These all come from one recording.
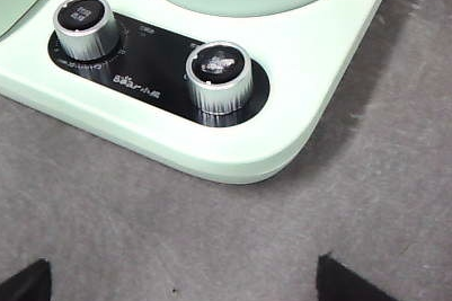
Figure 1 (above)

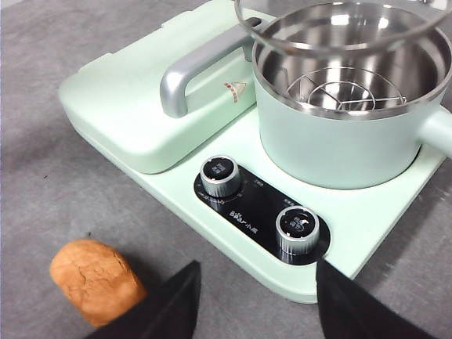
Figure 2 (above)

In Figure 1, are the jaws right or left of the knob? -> Right
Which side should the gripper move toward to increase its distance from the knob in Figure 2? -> Left
